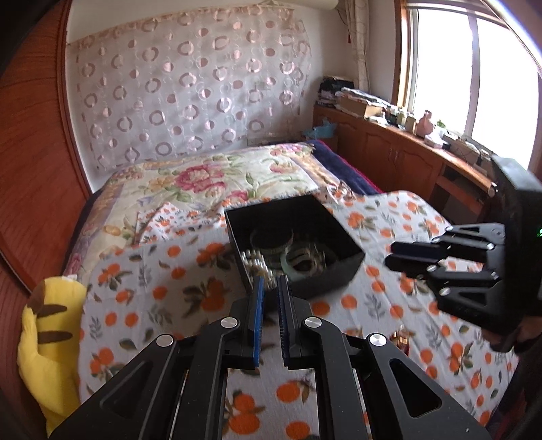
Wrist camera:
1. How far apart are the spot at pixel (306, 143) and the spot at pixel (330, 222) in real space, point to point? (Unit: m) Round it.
I get 1.31 meters.
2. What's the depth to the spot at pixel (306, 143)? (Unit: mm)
Roughly 1401 millimeters from the viewpoint.
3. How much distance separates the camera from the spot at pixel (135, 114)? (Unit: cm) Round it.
Its depth is about 137 centimeters.
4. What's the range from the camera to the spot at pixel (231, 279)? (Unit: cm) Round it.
25 centimeters, roughly.
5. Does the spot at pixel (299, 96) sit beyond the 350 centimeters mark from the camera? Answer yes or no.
no
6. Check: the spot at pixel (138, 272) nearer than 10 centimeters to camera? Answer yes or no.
no
